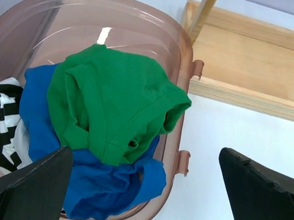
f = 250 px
[request] Robot self-check: advance 0.3 metres in gripper direction; still short of the pink basket at (x=138, y=15)?
[reply] Yes
[request] Hey, is the blue garment at (x=106, y=184) within 0.4 metres of your fingertips right now?
[reply] Yes
[request] how far left or right do the fingers have to go to be in line with the pink basket at (x=138, y=15)
Measure in metres.
[reply] left: 0.027
